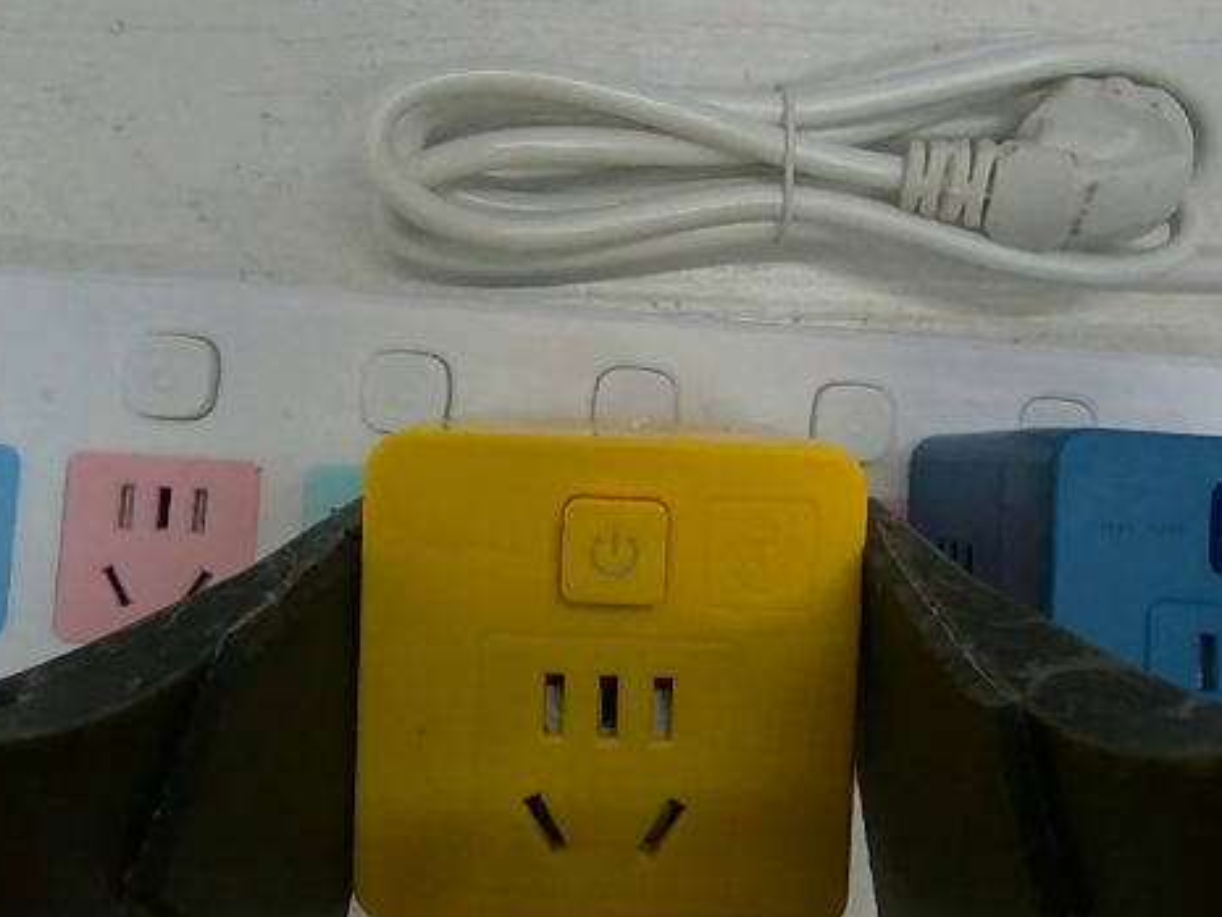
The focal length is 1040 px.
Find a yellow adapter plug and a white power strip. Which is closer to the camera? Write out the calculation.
Yellow adapter plug: at (605, 710), depth ≈ 12.0 cm
White power strip: at (290, 382), depth ≈ 17.8 cm
Comparison: 12.0 < 17.8
Closer: yellow adapter plug
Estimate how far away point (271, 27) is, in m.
0.220
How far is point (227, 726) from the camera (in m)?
0.087
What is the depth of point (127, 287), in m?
0.178
